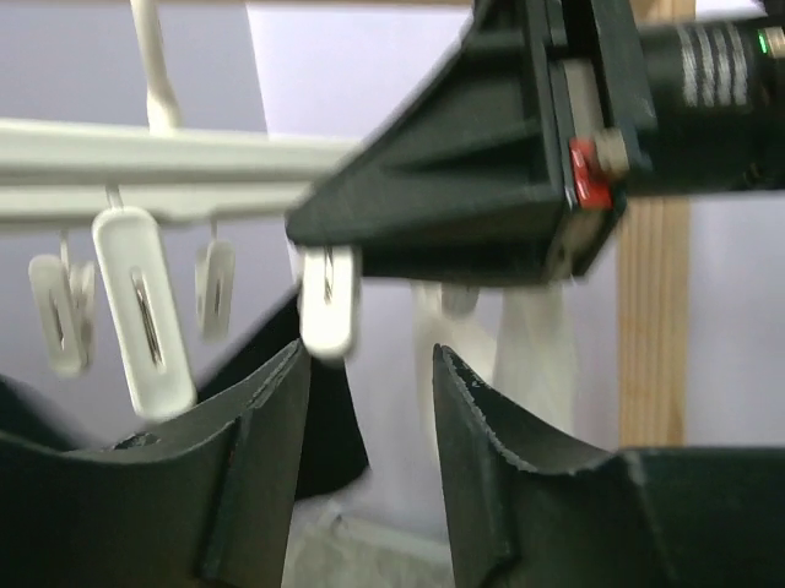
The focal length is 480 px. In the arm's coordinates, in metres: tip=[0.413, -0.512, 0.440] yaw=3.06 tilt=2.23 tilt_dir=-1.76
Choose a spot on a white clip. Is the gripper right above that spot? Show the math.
White clip: pixel (331, 270)
Going straight down, the gripper lands at: (371, 354)
Error right in the image: about -0.008 m
Error up in the image: about -0.001 m
Image right, in the arm's axes = (cos(yaw), sin(yaw)) = (cos(3.06), sin(3.06)) = (-0.997, 0.082)
Image up, in the arm's axes = (-sin(yaw), cos(yaw)) = (-0.082, -0.997)
Move = error right * image right + error up * image up = -0.008 * (-0.997, 0.082) + (-0.001) * (-0.082, -0.997) = (0.008, 0.000) m
Target = tip + move = (0.413, -0.512) + (0.008, 0.000) = (0.421, -0.512) m
Length of the move = sqrt(0.008^2 + 0.000^2) = 0.008 m
Lined up (within 0.02 m)? 0.008 < 0.02, so yes
